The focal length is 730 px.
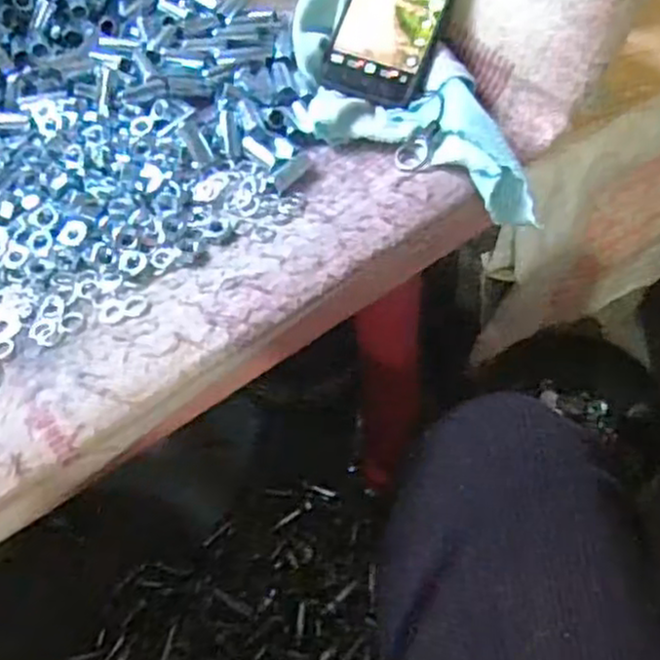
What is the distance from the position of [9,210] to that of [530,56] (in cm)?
35.9

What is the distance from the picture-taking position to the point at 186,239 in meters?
0.463

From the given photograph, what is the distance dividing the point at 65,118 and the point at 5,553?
53.5 cm

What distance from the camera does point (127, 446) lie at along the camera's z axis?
1.353 feet

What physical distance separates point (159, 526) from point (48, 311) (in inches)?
19.12

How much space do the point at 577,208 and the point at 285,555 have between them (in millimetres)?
490

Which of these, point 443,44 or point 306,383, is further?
point 306,383

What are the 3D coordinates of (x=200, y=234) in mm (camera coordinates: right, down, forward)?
(-82, -61, 466)

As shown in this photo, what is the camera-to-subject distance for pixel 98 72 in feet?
1.740

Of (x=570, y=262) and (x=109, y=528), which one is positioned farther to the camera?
(x=109, y=528)

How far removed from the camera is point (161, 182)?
18.76 inches

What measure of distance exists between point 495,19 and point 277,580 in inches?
23.16

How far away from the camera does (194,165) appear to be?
1.610 ft

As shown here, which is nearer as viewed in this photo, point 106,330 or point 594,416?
point 106,330

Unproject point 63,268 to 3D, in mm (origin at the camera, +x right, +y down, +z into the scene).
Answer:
(-162, -38, 455)

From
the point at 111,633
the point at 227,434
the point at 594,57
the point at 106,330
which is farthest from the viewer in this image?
the point at 227,434

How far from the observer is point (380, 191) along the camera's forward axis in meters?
0.473

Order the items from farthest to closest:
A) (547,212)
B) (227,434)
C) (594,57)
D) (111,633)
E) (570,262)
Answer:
(227,434) > (111,633) > (570,262) > (547,212) > (594,57)

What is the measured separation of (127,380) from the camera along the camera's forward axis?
402 millimetres

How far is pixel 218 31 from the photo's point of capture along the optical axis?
561 millimetres

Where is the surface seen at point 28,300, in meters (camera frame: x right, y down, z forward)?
(-0.179, -0.018, 0.447)

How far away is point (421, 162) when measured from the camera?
1.588 ft

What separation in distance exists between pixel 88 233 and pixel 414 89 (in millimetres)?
242
